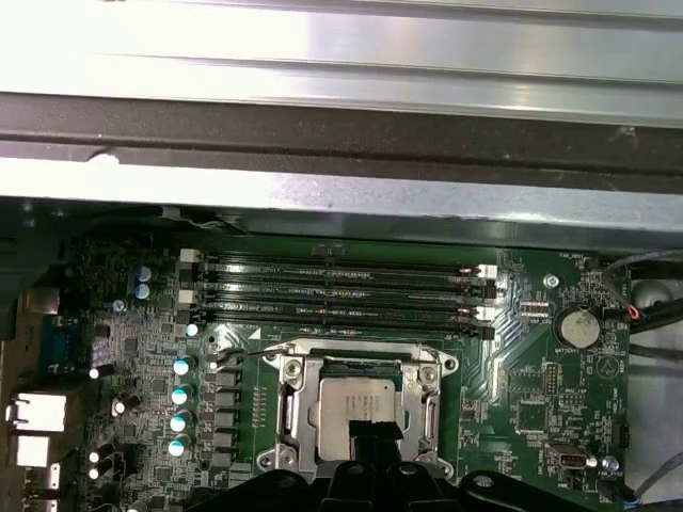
Using depth, how far is the spot at <617, 261> from the spot at <101, 371> in cm? Just the number. -> 26.4
Which of the cpu and the spot at <201, 186> is at the front, depth-wise? -> spot at <201, 186>
